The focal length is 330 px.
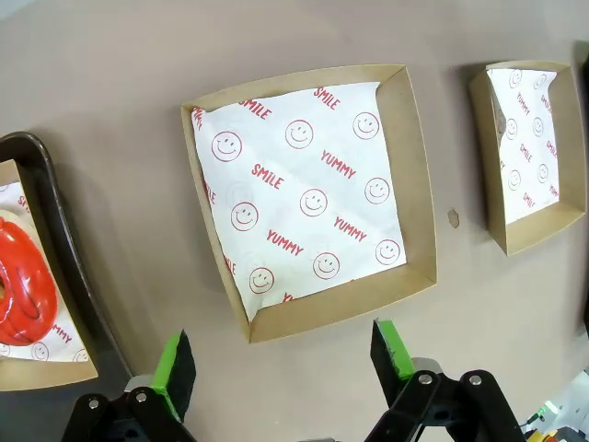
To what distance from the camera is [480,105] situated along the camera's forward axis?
207 millimetres

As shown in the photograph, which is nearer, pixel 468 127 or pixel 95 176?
pixel 95 176

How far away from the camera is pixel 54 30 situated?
0.154 m

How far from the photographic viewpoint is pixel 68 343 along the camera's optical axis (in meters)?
0.191

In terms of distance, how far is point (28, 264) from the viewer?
14.8 cm

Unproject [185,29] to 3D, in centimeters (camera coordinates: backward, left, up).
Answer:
(-17.5, 6.7, 12.1)

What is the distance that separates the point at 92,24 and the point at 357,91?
182mm

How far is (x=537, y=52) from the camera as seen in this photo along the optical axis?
224 mm

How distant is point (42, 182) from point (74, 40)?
96mm

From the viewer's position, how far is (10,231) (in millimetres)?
144

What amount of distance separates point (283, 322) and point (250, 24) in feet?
0.622

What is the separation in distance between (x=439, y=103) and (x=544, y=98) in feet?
0.433

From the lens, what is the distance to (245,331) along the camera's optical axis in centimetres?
19.1

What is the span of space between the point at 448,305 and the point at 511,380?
0.179 metres

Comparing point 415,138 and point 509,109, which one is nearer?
point 415,138

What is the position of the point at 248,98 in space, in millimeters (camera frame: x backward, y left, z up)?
(-177, 25, 71)

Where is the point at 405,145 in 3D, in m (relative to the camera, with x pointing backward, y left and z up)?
(-0.199, -0.071, 0.050)

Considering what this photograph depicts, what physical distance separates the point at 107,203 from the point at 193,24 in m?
0.125

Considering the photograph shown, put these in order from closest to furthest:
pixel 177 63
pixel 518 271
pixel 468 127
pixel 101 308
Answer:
pixel 177 63, pixel 101 308, pixel 468 127, pixel 518 271

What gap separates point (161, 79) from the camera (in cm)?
17.9

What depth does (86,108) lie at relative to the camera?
0.172m

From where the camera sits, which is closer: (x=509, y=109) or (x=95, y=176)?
(x=95, y=176)

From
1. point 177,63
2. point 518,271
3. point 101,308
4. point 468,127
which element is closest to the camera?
point 177,63
